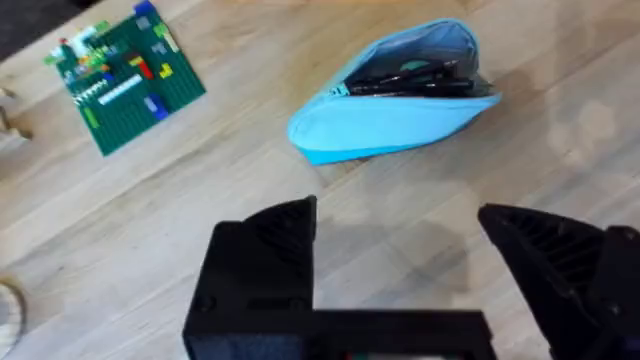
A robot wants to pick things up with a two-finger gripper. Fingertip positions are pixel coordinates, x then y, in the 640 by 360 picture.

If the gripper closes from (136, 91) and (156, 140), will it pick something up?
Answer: No

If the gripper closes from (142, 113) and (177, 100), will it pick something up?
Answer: Yes

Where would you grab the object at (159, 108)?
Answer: [[146, 114], [171, 100]]

